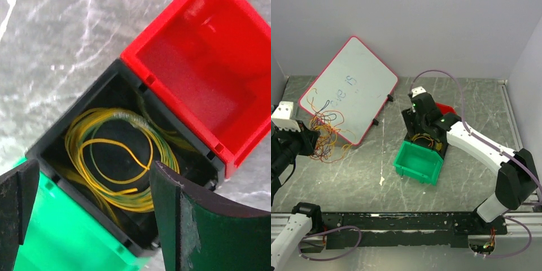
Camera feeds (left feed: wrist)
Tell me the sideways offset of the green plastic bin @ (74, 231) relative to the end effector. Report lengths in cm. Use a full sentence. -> With respect to the gripper tips, the lateral displacement of the green plastic bin @ (74, 231) is 3.0 cm left.
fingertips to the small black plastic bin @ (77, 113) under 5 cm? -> Nope.
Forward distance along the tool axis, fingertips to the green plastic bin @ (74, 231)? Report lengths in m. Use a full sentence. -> The green plastic bin @ (74, 231) lies ahead of the gripper tips, along the gripper axis, by 0.020 m.
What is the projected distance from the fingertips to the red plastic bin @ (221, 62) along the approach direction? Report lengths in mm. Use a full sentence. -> The approach depth from the fingertips to the red plastic bin @ (221, 62) is about 178 mm.
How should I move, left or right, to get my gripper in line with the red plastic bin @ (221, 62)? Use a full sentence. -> In this image, the red plastic bin @ (221, 62) sits on the gripper's right.
